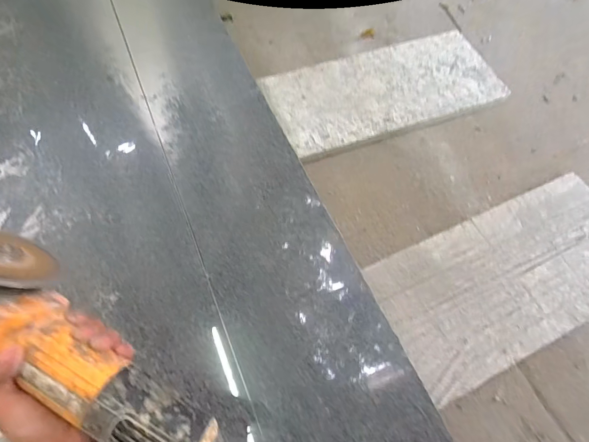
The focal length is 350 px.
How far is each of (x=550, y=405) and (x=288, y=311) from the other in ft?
1.399

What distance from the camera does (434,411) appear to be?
487 millimetres

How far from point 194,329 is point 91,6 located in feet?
2.831

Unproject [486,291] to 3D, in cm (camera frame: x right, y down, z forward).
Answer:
(32.7, 12.0, 59.2)

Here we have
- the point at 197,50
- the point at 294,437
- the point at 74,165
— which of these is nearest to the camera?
the point at 294,437

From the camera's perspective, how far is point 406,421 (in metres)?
0.481

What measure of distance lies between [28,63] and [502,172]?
1081mm

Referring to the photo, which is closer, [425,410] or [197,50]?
[425,410]

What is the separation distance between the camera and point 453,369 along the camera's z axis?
1.750 feet

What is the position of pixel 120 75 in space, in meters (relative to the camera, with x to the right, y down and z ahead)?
(-0.390, -0.326, 0.780)

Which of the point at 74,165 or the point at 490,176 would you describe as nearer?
the point at 74,165

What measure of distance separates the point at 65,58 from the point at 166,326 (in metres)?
0.682

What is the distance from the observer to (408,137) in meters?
0.783

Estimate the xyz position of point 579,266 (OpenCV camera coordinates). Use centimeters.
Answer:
(50.5, 8.0, 61.7)

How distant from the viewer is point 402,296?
22.99 inches

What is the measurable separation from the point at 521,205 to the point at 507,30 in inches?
23.63

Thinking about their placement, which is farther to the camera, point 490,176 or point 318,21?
point 318,21

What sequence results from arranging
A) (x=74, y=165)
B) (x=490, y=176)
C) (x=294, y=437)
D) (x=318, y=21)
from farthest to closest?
(x=318, y=21), (x=490, y=176), (x=74, y=165), (x=294, y=437)

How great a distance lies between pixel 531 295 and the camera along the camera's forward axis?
1.934 feet

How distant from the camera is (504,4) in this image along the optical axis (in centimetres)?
101.5

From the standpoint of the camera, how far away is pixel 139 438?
26.1cm

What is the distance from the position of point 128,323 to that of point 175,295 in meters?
0.077

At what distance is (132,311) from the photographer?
1.780 feet
